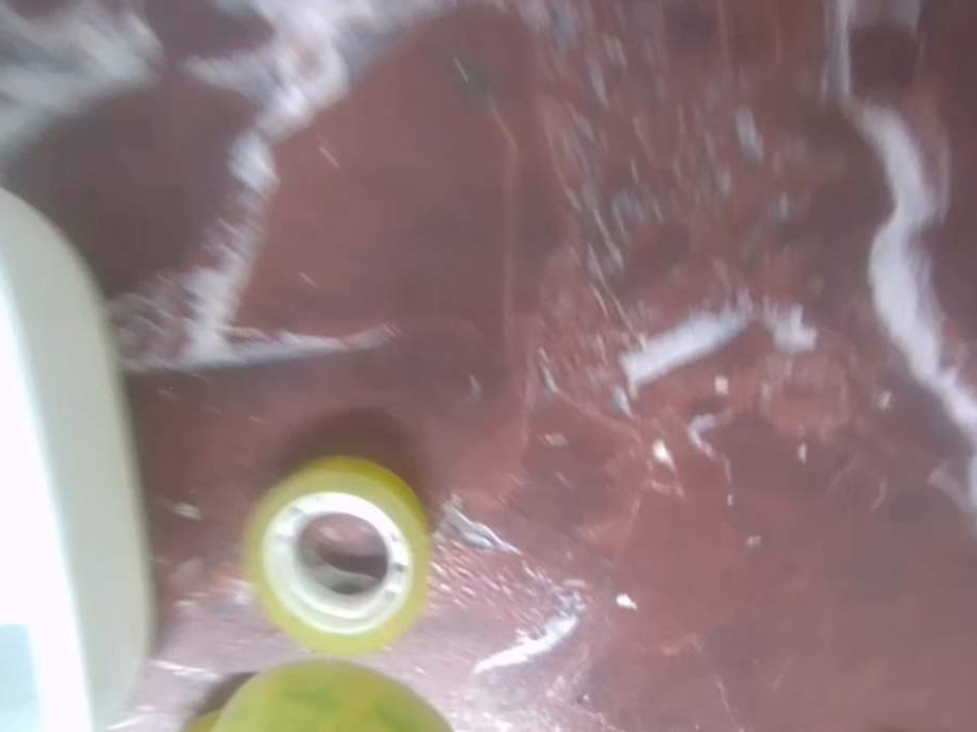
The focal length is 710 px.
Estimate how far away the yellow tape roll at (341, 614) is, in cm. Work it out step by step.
Physical size ~ 4.7 cm
Opposite edges: (245, 556), (429, 556)
Apparent size = 429 - 245 = 184 px
Depth = focal length * physical size / apparent size = 710 * 4.7 / 184 = 18.1 cm
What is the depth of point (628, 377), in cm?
18.9
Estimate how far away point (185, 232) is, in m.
0.186
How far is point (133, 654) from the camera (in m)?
0.182
